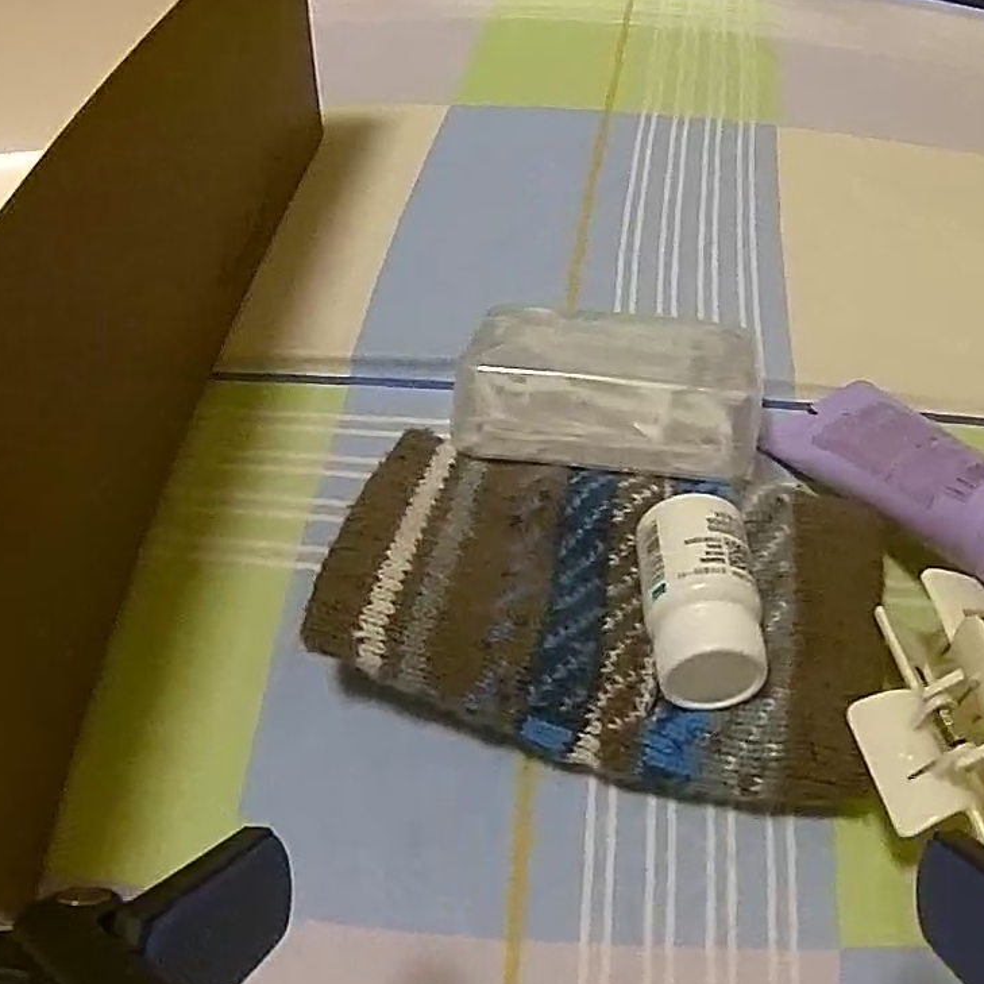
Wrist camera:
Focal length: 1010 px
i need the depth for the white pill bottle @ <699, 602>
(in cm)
22.3 centimeters
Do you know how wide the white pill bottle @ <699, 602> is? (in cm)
2.7 centimeters
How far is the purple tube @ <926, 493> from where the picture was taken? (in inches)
10.2 inches
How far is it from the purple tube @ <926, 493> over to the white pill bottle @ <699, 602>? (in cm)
8.0 centimeters
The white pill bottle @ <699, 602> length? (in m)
0.052 meters
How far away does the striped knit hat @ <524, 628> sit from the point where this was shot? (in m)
0.237 meters
